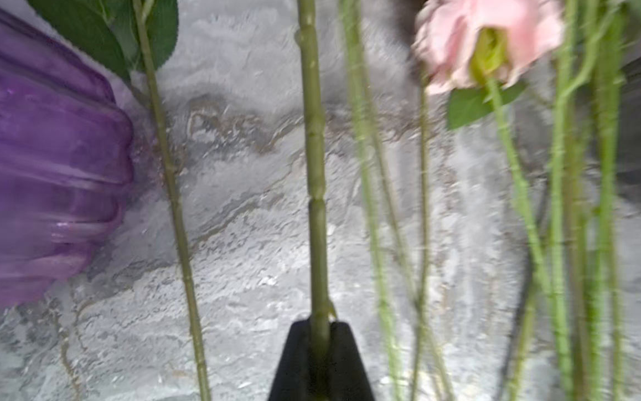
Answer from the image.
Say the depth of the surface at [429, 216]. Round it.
21 cm
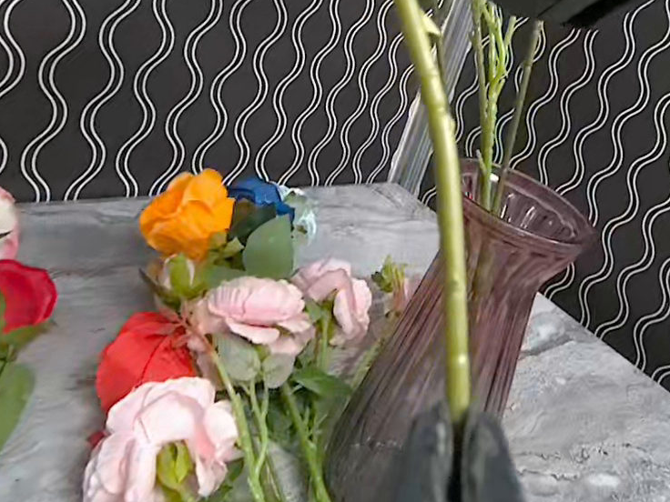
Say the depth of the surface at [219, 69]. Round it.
69 cm
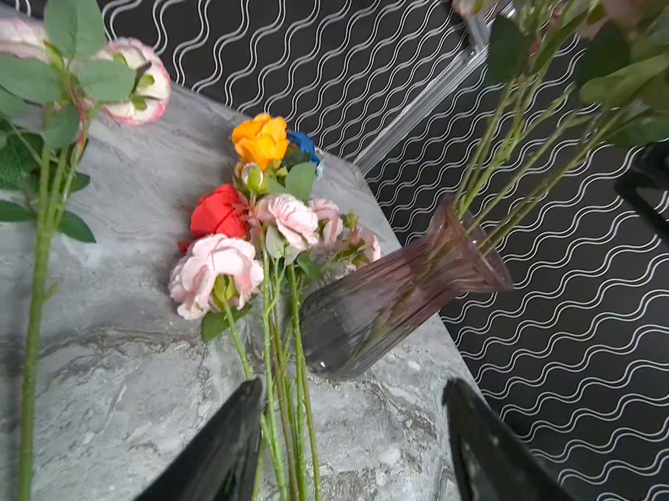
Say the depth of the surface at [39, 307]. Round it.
20 cm
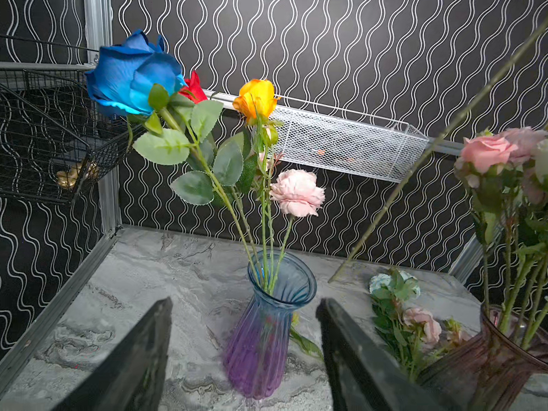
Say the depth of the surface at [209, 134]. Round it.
22 cm
